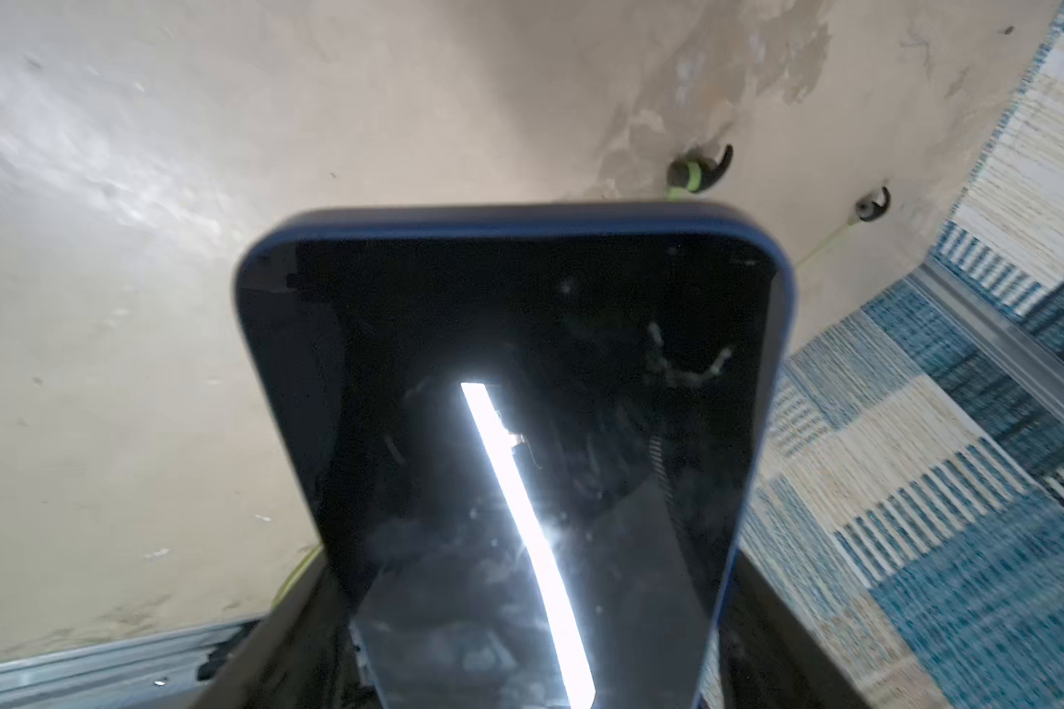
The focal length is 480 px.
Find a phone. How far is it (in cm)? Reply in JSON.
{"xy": [578, 330], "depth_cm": 6.4}
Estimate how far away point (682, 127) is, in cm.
21.3
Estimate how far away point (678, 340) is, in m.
0.064
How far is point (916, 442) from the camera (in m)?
0.600
